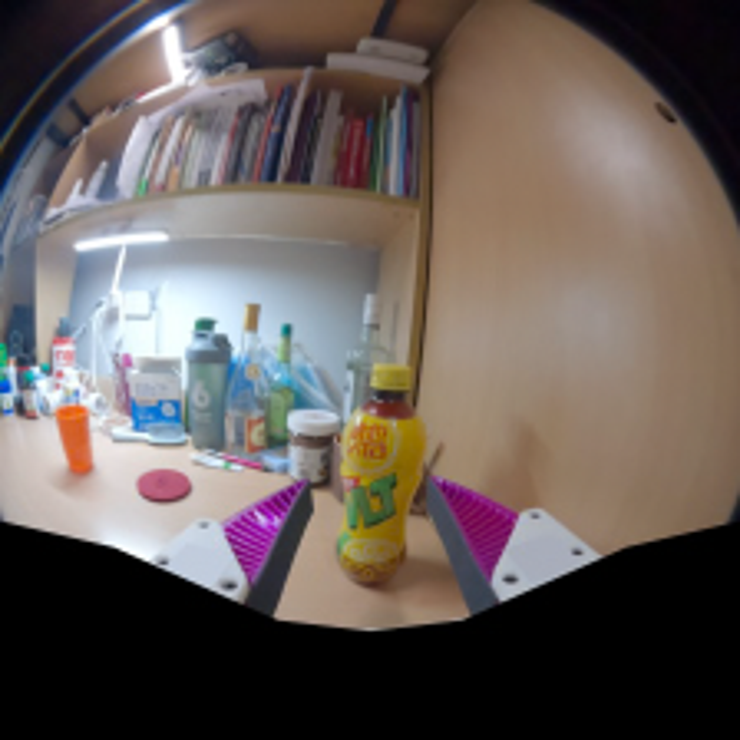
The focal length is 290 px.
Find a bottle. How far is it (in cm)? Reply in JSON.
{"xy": [384, 441], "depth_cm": 20.6}
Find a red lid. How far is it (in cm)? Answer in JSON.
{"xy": [156, 483], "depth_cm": 30.0}
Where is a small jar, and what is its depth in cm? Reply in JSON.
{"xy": [312, 431], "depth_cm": 40.5}
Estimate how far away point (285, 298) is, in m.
0.763
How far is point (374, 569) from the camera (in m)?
0.212
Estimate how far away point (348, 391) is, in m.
0.504
